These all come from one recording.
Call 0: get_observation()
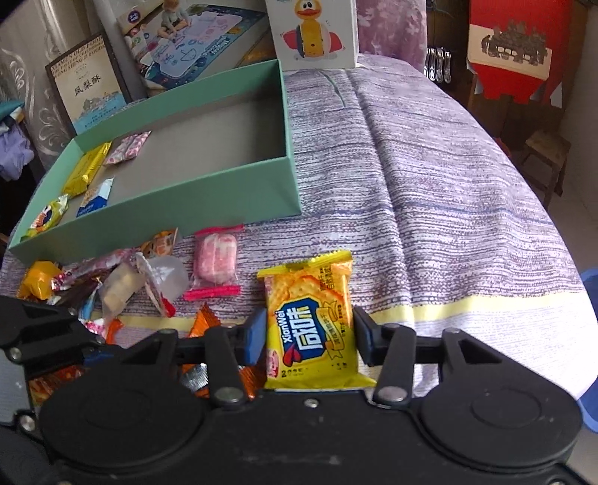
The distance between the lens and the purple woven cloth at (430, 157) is 0.249 meters.
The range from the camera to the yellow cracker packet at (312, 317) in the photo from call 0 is 0.133 meters.
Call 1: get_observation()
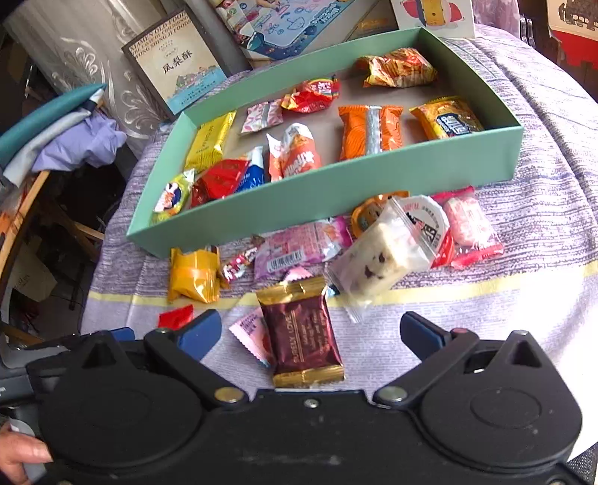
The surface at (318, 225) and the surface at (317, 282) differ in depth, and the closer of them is the surface at (317, 282).
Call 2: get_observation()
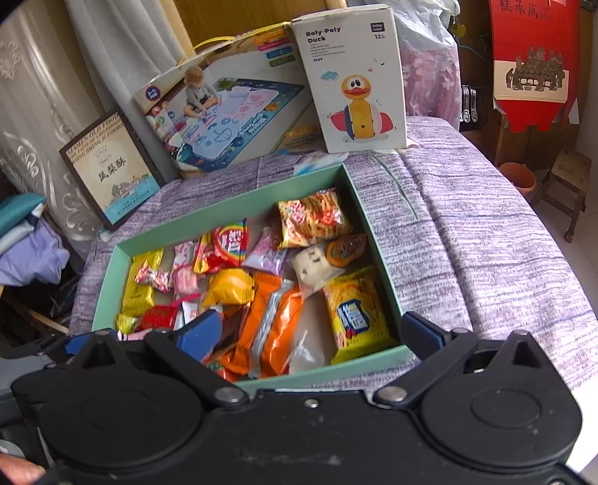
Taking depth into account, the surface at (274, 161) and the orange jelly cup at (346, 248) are 0.262 meters apart.
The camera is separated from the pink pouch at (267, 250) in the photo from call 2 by 0.332 meters.
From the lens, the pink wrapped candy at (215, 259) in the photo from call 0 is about 0.191 meters away.
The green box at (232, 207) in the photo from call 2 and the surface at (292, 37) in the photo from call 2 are 0.288 meters apart.
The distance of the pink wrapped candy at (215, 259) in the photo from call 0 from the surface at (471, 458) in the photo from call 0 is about 0.188 meters.
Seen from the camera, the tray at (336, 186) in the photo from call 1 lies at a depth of 0.200 meters.
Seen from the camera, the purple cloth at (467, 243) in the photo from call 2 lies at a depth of 0.285 meters.
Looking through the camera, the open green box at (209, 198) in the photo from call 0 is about 0.193 meters away.
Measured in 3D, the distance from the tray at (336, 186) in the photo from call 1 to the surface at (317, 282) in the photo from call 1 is 0.071 meters.
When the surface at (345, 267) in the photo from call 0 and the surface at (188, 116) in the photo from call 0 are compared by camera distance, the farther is the surface at (188, 116) in the photo from call 0.
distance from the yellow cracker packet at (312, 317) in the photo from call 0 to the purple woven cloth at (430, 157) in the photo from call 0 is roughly 0.207 meters
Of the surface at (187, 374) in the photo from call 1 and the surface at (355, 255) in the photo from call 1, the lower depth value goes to the surface at (187, 374) in the photo from call 1.
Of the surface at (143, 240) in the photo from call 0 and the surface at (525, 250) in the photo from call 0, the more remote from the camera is the surface at (143, 240) in the photo from call 0.
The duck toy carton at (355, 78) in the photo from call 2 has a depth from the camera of 0.342 meters.
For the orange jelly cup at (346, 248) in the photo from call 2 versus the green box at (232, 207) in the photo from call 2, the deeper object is the green box.
